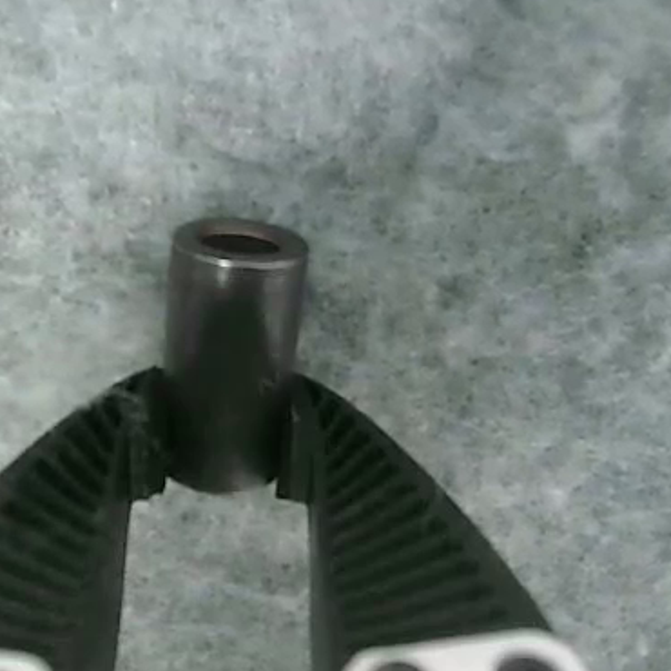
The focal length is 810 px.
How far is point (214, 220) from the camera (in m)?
0.121
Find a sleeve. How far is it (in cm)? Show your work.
Location: (236, 323)
Opposite edges: (223, 493), (240, 218)
Size in the image = √((240 - 223)² + (493 - 218)²) = 276 px
Physical size ≈ 3.9 cm
Distance from the camera = focal length · physical size / size in the image = 810 · 3.9 / 276 = 11.4 cm
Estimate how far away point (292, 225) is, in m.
0.123
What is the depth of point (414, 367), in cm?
12.8
